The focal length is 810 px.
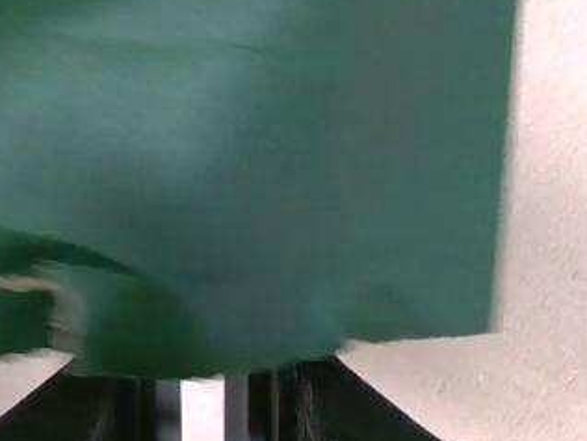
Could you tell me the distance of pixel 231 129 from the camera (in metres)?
0.213

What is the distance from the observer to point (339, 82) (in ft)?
0.747

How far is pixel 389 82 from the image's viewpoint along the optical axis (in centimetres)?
23.3

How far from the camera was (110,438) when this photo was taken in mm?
84

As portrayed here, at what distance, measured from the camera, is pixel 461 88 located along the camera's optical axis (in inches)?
9.31

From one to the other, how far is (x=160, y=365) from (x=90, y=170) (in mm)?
92

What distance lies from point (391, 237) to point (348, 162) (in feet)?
0.085

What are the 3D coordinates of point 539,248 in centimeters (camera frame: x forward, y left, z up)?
(24.7, -7.3, -0.8)

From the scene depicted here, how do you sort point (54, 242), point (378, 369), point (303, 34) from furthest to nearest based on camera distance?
point (378, 369)
point (303, 34)
point (54, 242)

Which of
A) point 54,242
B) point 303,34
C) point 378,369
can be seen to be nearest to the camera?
point 54,242

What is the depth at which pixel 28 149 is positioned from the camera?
20.1cm

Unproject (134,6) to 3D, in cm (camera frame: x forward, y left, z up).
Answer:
(20.9, 4.2, 5.6)

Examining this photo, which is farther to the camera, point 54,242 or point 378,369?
point 378,369

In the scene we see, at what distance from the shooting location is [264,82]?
0.219m

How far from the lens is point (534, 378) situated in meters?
0.253

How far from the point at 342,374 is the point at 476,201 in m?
0.146

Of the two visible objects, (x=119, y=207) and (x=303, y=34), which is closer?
(x=119, y=207)

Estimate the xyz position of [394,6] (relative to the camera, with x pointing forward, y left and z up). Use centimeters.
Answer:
(23.0, -2.8, 6.0)

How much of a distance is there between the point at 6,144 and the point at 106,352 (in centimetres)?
10.9

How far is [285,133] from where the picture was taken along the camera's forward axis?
0.723ft

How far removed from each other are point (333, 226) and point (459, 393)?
0.068 meters

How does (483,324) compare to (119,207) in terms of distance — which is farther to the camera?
(483,324)

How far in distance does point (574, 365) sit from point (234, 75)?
0.449 feet
